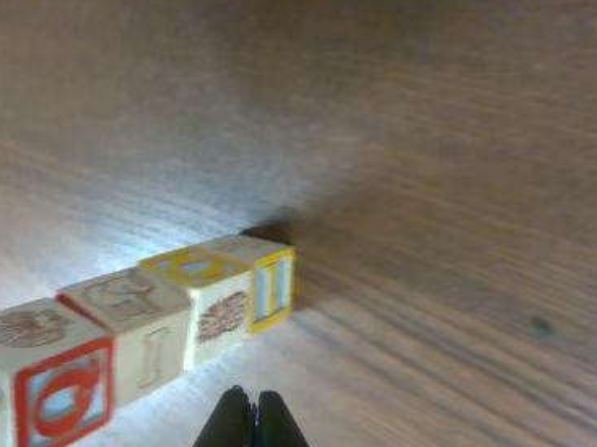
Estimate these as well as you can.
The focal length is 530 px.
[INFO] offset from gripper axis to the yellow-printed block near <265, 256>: right 0.2 inches, then down 0.9 inches
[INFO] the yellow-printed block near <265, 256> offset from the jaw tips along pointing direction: 4.2 inches
